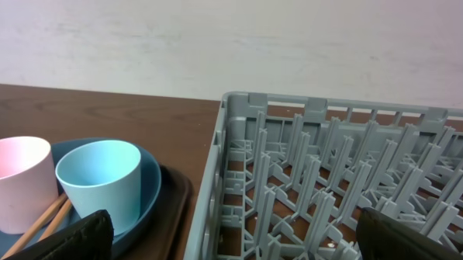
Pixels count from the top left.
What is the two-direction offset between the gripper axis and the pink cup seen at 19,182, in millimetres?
Left 191 mm, down 60 mm
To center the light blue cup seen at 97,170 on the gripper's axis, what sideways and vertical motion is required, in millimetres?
Left 147 mm, down 76 mm
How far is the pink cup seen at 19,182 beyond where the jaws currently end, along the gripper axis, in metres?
0.117 m
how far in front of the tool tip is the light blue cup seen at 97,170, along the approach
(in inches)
6.5 in
